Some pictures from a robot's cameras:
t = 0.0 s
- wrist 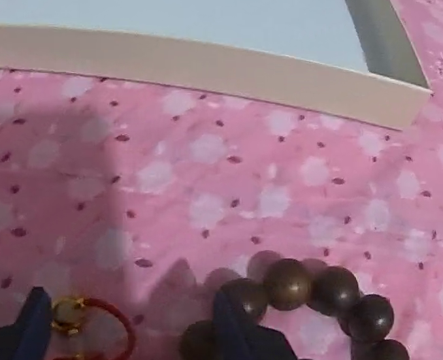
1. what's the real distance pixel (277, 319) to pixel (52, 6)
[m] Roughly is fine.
0.22
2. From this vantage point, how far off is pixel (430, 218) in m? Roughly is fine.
0.18
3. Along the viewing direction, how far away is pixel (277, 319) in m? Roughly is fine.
0.15
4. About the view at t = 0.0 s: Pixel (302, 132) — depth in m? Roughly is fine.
0.20
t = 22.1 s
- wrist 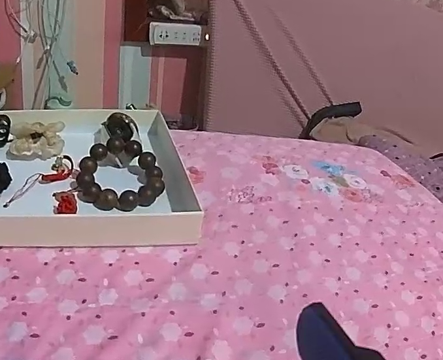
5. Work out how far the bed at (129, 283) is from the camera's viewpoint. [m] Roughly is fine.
0.29
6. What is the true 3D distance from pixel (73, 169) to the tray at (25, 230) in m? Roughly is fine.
0.14
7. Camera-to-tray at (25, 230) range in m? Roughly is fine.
0.29
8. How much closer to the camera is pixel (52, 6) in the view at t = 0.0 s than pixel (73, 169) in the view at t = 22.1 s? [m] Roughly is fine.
0.19
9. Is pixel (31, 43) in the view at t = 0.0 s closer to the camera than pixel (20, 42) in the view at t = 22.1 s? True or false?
true
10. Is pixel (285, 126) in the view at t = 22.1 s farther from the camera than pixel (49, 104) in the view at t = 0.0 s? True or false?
true
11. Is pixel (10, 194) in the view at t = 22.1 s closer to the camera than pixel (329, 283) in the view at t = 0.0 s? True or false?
false
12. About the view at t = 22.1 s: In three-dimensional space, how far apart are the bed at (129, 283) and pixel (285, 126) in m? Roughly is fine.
0.90
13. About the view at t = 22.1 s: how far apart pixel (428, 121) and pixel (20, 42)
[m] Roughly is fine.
1.33
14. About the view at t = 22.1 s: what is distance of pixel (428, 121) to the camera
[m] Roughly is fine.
1.27
